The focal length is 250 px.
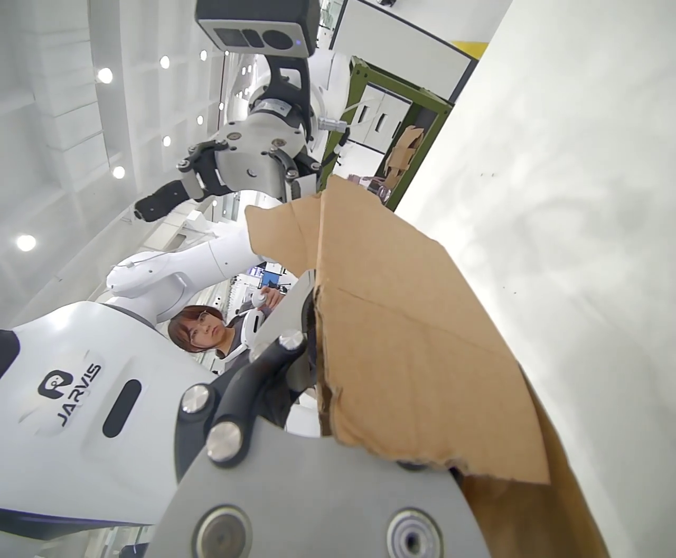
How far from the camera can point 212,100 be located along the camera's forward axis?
21.587 feet

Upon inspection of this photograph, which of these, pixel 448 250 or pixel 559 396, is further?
pixel 448 250

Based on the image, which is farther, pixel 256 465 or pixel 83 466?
pixel 83 466

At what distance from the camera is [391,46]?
1.22 meters

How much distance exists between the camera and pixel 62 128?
3522 millimetres

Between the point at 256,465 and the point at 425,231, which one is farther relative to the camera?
the point at 425,231

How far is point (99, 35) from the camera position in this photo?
3.49 m

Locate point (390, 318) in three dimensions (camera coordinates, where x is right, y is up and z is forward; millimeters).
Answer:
(18, -16, 76)

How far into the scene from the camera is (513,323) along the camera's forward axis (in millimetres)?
262

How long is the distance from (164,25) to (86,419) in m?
7.09

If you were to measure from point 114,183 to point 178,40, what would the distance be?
3.34 meters

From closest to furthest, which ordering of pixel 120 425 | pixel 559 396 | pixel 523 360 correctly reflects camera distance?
pixel 559 396 → pixel 523 360 → pixel 120 425

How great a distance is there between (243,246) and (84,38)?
575.6cm

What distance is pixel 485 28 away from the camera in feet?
4.32

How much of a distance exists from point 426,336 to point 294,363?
0.04m

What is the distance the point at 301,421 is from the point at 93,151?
5962 mm

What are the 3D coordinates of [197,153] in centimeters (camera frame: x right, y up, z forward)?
(-10.0, 8.6, 18.7)

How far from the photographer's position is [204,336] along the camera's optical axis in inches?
38.79

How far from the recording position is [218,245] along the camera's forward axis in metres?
0.53

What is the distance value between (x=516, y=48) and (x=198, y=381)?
702 millimetres

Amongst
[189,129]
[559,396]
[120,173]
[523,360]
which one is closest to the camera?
[559,396]

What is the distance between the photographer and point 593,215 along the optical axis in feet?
0.68

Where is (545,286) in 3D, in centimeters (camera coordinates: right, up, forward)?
(21.7, -1.9, 23.7)
